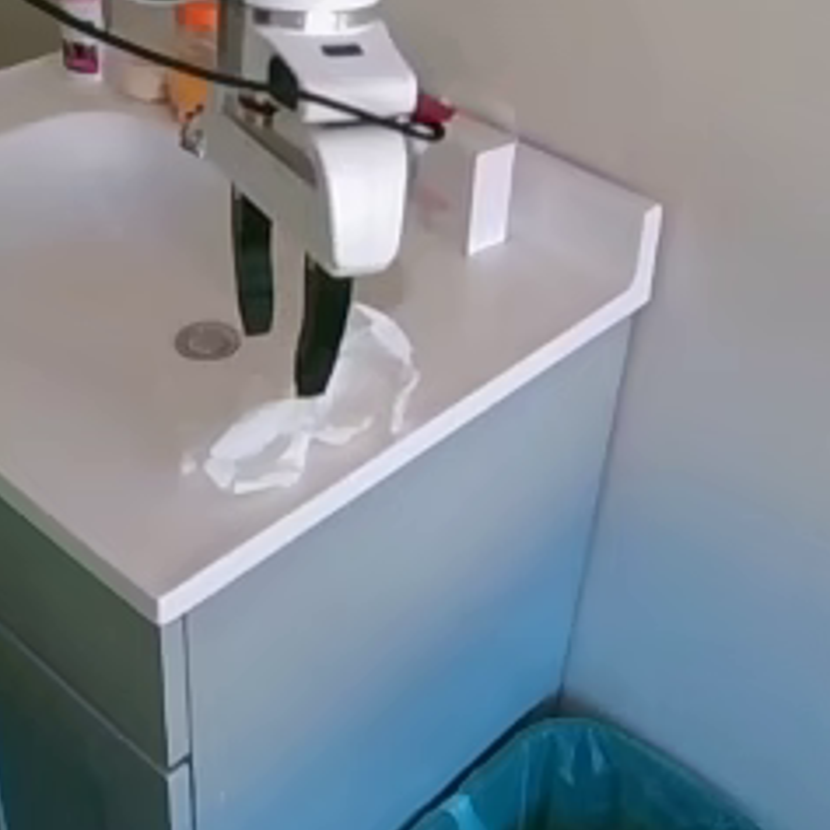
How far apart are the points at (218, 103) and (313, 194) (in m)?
0.14
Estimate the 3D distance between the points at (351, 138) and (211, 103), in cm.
17.6
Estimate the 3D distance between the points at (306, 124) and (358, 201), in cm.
4.7
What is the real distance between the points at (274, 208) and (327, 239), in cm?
7.1
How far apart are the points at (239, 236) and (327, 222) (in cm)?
15.6
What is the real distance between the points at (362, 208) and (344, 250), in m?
0.02
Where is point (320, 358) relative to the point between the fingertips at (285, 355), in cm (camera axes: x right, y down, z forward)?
2.2, 0.2, -5.0
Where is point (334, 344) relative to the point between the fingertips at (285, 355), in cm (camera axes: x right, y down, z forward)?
3.0, -0.6, -5.2
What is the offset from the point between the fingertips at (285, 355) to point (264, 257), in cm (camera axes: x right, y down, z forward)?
-1.3, -6.0, 1.2
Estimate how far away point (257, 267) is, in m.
0.84
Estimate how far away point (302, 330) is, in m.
0.77
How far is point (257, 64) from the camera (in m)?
0.71
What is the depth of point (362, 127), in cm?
69.4
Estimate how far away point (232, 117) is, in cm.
81.1
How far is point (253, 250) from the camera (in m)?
0.84
